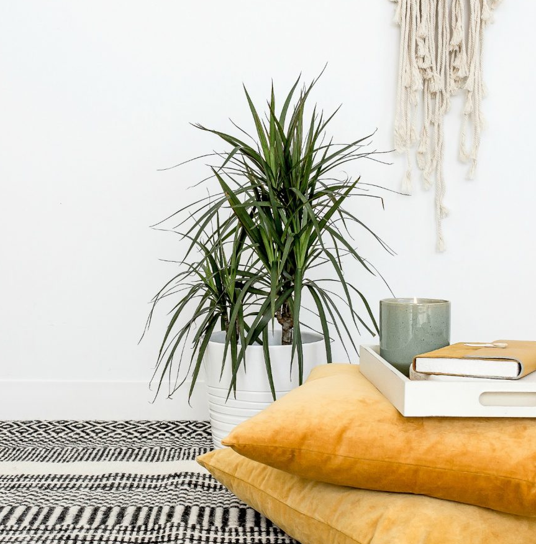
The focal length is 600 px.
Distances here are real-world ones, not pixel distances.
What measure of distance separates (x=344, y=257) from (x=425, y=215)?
0.26 m

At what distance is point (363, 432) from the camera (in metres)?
0.83

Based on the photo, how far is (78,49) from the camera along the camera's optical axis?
5.61 feet

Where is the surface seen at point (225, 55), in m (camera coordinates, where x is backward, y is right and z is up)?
(-1.71, -0.12, 0.61)

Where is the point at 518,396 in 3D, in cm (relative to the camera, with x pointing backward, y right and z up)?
(-85, 35, -18)

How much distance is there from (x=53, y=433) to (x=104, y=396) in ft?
0.64

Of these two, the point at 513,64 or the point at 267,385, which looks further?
the point at 513,64

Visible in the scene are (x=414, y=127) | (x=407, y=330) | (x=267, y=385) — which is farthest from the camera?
(x=414, y=127)

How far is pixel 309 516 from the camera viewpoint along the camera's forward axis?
34.3 inches

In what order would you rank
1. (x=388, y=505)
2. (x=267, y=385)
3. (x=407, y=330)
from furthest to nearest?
(x=267, y=385)
(x=407, y=330)
(x=388, y=505)

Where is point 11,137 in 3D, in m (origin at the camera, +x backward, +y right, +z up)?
(-1.72, -0.74, 0.39)

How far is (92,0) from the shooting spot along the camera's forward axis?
1.70 m

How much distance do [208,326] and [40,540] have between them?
0.58 meters

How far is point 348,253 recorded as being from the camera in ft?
5.60

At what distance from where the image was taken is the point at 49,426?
1634 millimetres

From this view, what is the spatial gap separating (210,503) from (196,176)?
951 millimetres

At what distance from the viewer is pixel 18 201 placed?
5.68 feet

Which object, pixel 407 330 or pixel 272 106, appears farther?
pixel 272 106

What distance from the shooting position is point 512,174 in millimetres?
1702

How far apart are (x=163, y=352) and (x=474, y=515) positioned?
1.08m

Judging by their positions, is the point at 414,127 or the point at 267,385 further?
the point at 414,127

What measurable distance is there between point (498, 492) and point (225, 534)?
425 mm

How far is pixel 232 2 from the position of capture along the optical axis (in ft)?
5.58
